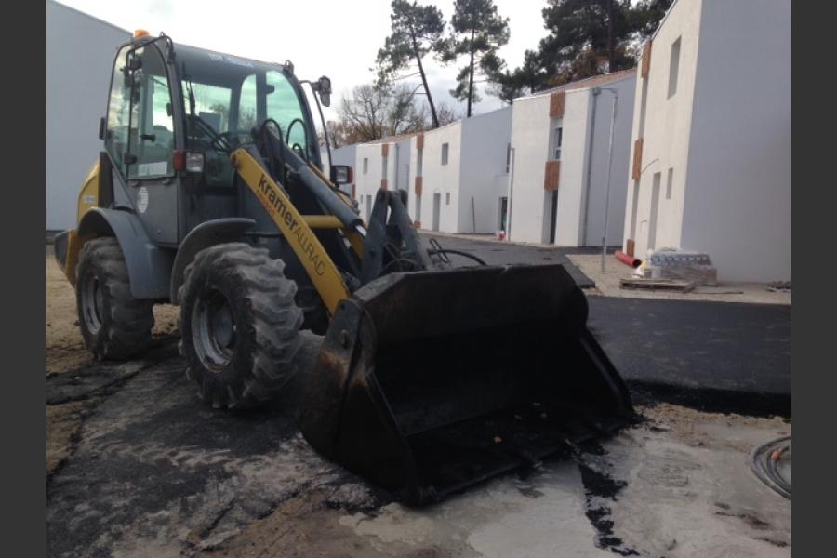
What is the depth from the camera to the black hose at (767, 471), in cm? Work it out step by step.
Edges: (788, 435), (789, 500)
Physical span across the line of sight ≈ 40.5 cm
Apparent span = √((789 − 788)² + (500 − 435)²) = 65 px
Focal length ≈ 630 px
Depth = focal length × physical span ÷ apparent span = 630 × 40.5 ÷ 65 = 392.5 cm
